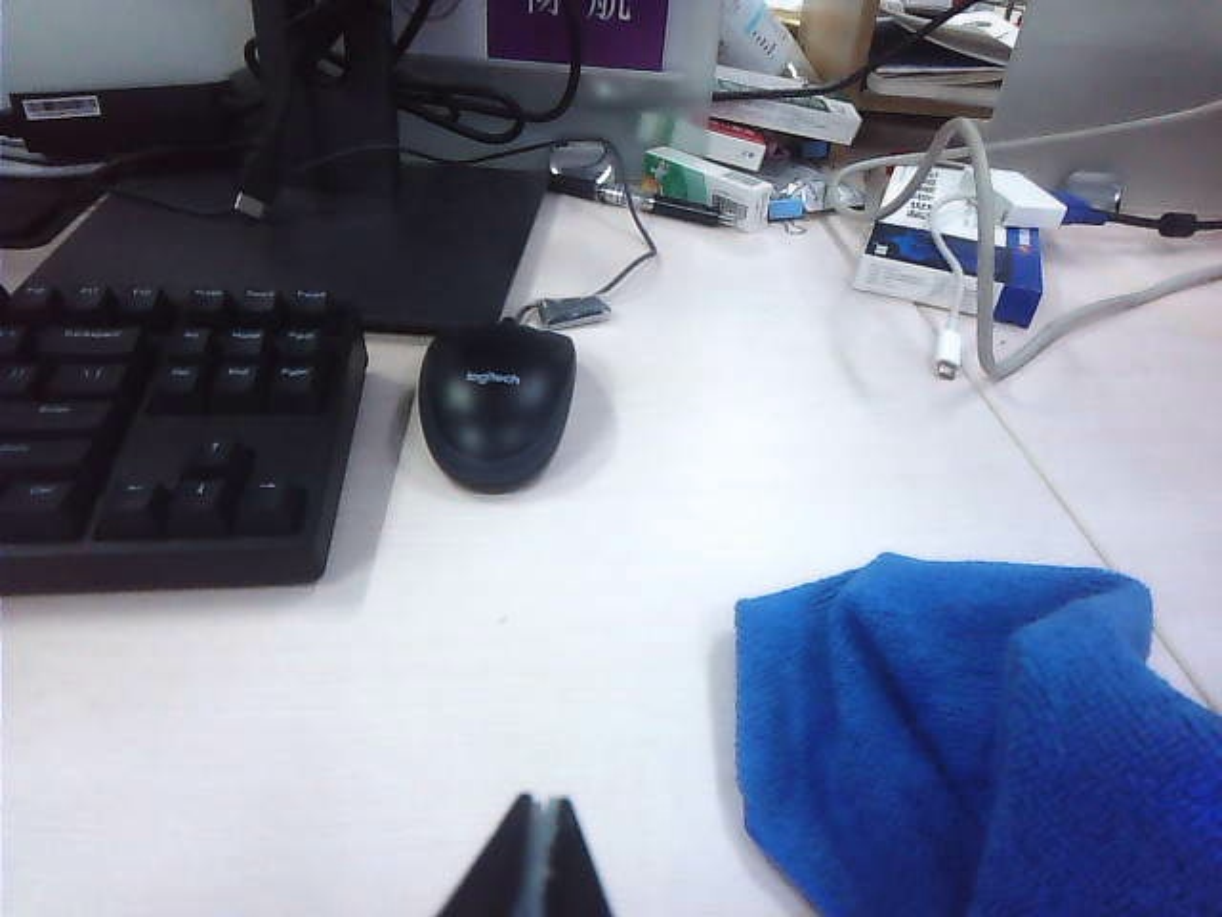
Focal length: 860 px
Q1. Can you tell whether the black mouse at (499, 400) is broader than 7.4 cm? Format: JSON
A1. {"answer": false}

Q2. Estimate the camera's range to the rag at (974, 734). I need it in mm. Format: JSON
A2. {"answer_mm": 222}

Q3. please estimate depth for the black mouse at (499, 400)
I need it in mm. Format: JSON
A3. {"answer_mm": 323}

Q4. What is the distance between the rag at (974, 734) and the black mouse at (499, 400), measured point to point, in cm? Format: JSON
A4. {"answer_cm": 19.3}

